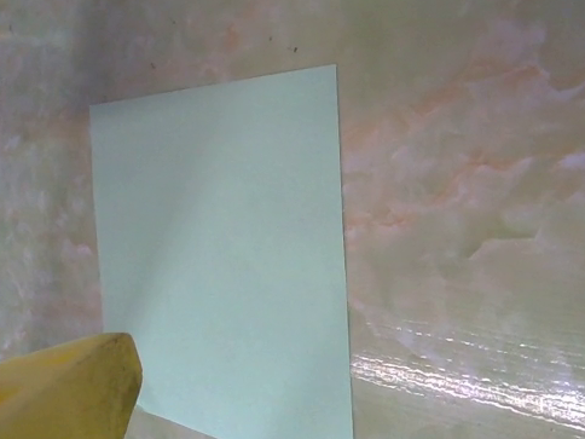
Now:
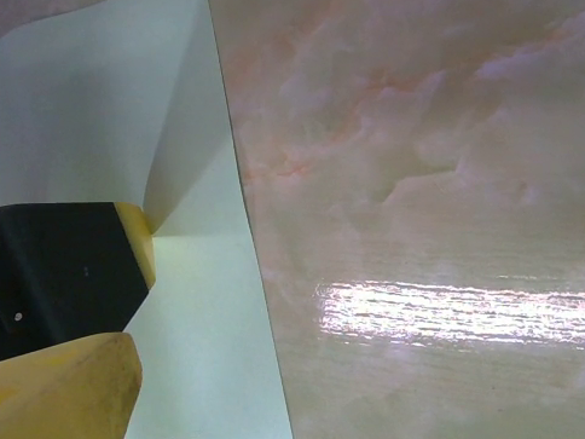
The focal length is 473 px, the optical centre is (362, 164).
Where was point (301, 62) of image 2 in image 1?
[413, 136]
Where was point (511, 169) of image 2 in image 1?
[582, 242]
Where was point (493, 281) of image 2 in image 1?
[559, 334]
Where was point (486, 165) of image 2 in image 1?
[561, 236]
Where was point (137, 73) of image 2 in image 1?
[269, 127]
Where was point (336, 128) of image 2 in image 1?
[436, 192]
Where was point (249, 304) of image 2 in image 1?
[337, 331]
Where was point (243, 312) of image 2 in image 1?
[331, 338]
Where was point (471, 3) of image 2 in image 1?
[560, 108]
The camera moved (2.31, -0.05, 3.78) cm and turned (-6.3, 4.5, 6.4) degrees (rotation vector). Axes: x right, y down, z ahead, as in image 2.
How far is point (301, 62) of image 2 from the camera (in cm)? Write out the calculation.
In image 1: (413, 136)
Lens distortion: small
With the camera's turn undone = (413, 136) rotated by (6.3, -4.5, -6.4) degrees = (370, 80)
Disparity in x = 370 - 301 = 69 px
Pixels from centre = 370 - 362 = 8 px
Depth = (focal length * move right - pixels from centre * move ahead) / disparity = (473 * 2.31 - 8 * 3.78) / 69 = (1092.63 - 30.24) / 69 = 1062.39 / 69 = 15.4 cm
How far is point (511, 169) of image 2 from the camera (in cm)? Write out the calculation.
In image 1: (582, 242)
Lens distortion: small
With the camera's turn undone = (582, 242) rotated by (6.3, -4.5, -6.4) degrees = (541, 166)
Disparity in x = 541 - 511 = 30 px
Pixels from centre = 541 - 362 = 179 px
Depth = (focal length * move right - pixels from centre * move ahead) / disparity = (473 * 2.31 - 179 * 3.78) / 30 = (1092.63 - 676.62) / 30 = 416.01 / 30 = 13.9 cm
